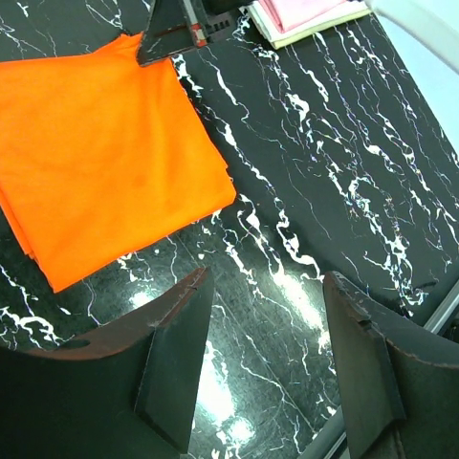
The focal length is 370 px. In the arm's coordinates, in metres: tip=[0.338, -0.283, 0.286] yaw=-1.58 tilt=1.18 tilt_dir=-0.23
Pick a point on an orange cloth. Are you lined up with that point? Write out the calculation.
Orange cloth: at (94, 153)
Where the gripper would land if it went straight down: (146, 309)
Error right in the picture ≈ -0.068 m
Error up in the picture ≈ 0.145 m
Picture right, in the arm's axes = (cos(yaw), sin(yaw)) = (cos(-1.58), sin(-1.58)) = (-0.009, -1.000)
Picture up, in the arm's axes = (-sin(yaw), cos(yaw)) = (1.000, -0.009)
Move = error right × picture right + error up × picture up = -0.068 × (-0.009, -1.000) + 0.145 × (1.000, -0.009) = (0.146, 0.067) m
New position = tip + move = (0.338, -0.283) + (0.146, 0.067) = (0.484, -0.216) m
Distance to move = √(0.146² + 0.067²) = 0.161 m
Lined up (within 0.02 m)? 0.161 ≥ 0.02, so no
